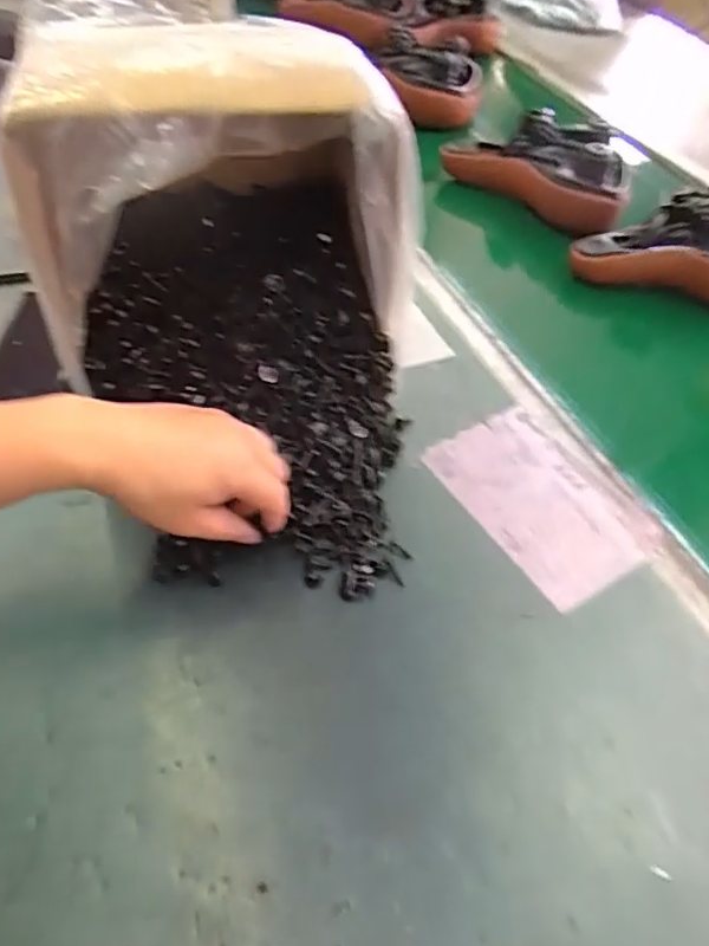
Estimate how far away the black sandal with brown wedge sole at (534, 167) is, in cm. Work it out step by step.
Edge pixels: (444, 146), (613, 227)
True size ≈ 25.4 cm
Size in the image = √((613 − 444)² + (227 − 146)²) = 187 px
Focal length ≈ 660 px
Depth = focal length × true size / size in the image = 660 × 25.4 / 187 = 89.6 cm
